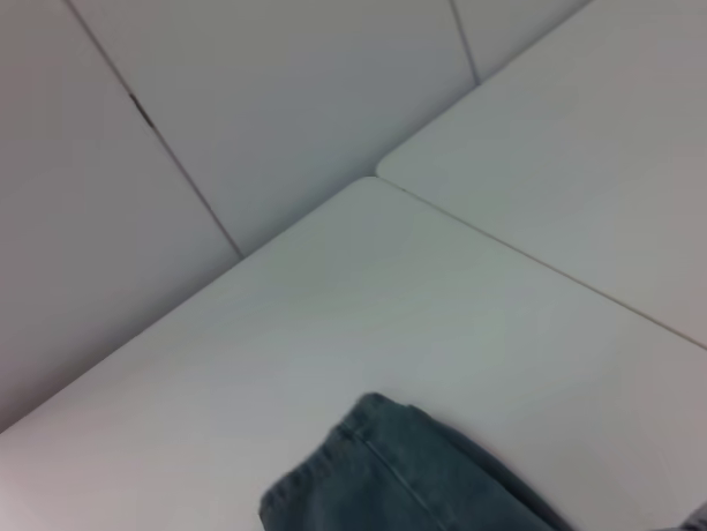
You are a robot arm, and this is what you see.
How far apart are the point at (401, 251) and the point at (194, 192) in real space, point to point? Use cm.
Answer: Looks like 25.0 cm.
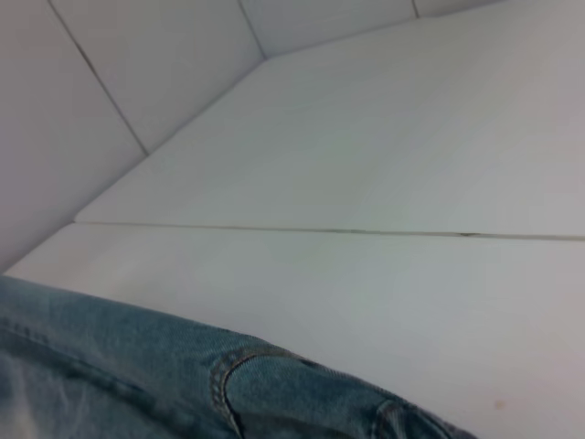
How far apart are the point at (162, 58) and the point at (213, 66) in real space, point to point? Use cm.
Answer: Looks like 12.5 cm.
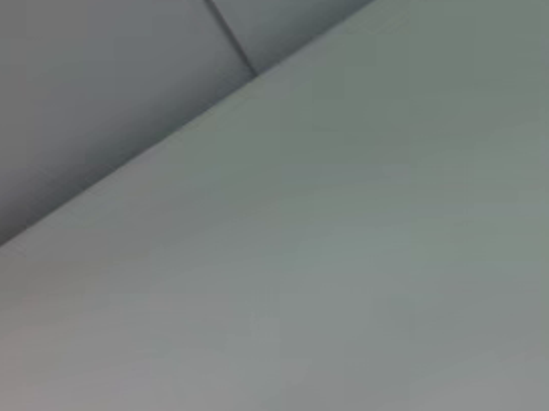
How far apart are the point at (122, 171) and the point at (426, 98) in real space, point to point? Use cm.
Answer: Looks like 21.5 cm.
